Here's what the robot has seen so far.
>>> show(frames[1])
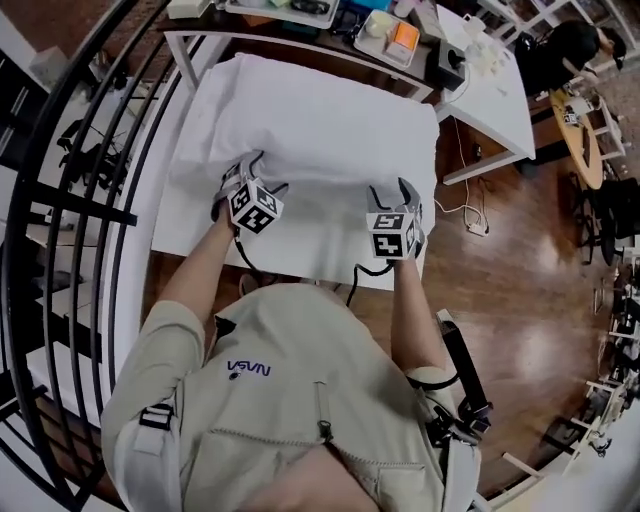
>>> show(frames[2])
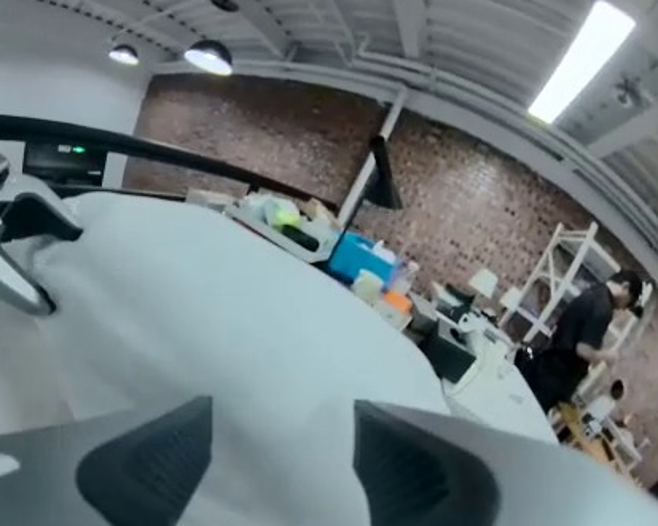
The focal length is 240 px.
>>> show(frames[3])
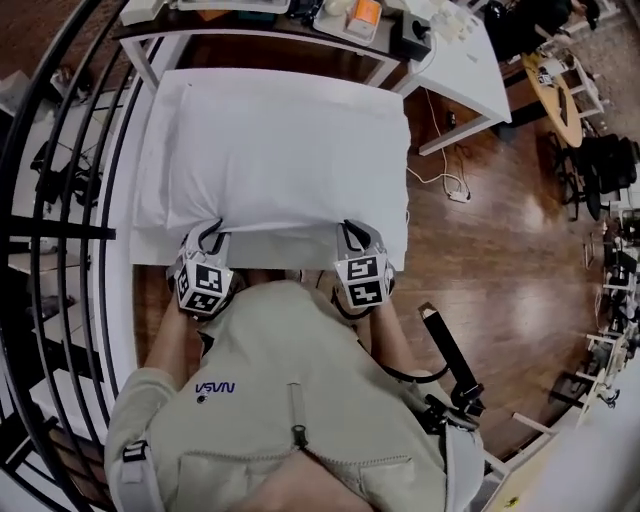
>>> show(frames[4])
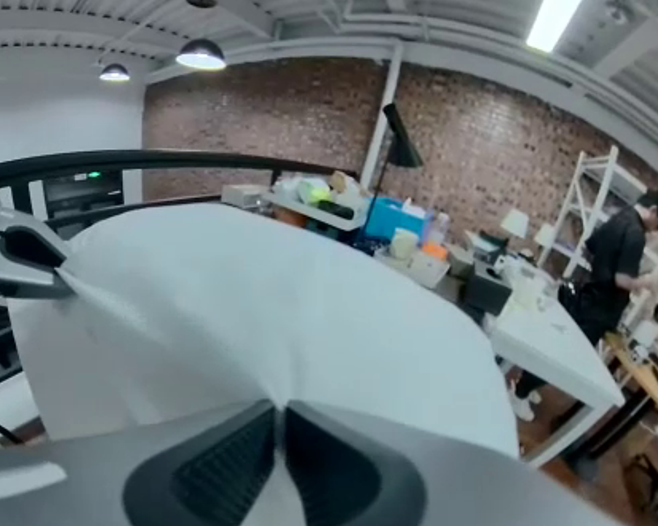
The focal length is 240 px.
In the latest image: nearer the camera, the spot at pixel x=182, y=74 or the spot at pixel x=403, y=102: the spot at pixel x=403, y=102
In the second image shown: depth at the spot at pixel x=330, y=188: 9.8 feet
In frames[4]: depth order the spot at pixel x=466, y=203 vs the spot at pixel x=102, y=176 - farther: the spot at pixel x=102, y=176
